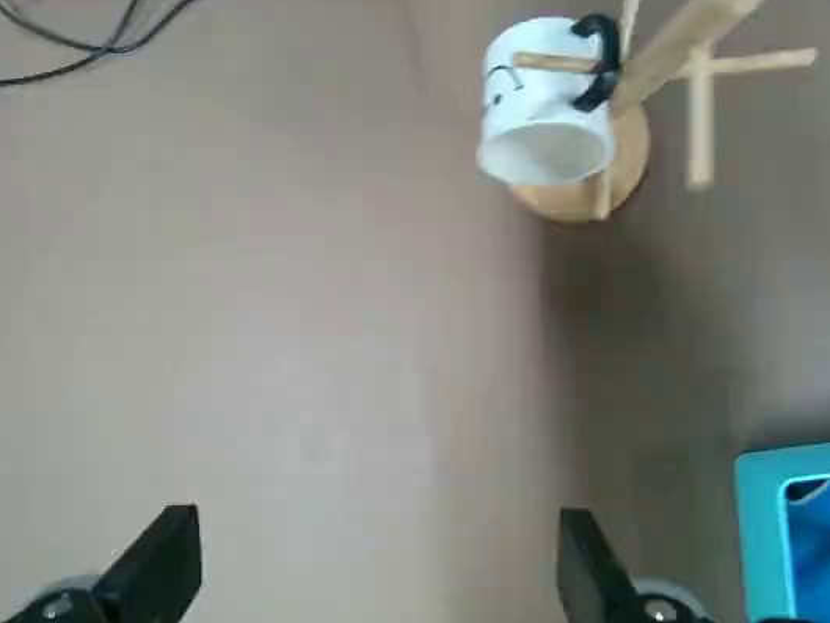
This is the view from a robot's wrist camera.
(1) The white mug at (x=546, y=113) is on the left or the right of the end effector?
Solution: right
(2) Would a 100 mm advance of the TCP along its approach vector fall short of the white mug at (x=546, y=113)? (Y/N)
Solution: Y
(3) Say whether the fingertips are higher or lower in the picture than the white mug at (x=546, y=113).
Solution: lower
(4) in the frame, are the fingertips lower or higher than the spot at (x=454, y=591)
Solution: higher
